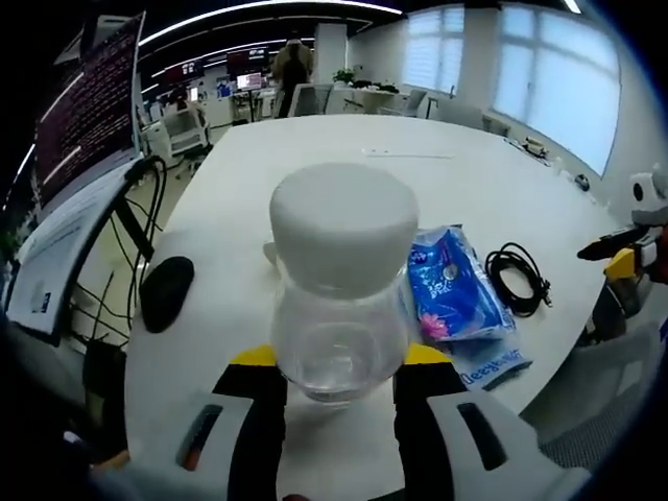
Ranking point column 467, row 120 and point column 227, row 139 by depth, the farther comes out as point column 467, row 120.
Point column 475, row 149 and point column 320, row 151 sit about 62.7 centimeters from each other.
Point column 440, row 331 is at a depth of 16.9 centimeters.
The depth gap between point column 258, row 332 and the farther point column 320, row 151 is 33.3 centimeters.
The camera depth at point column 475, row 149 is 69.6 centimeters.
Seen from the camera, point column 368, row 98 lies at a depth of 293.7 centimeters.
The straight-line distance between point column 368, row 98 and point column 227, row 139 is 315.4 centimeters.
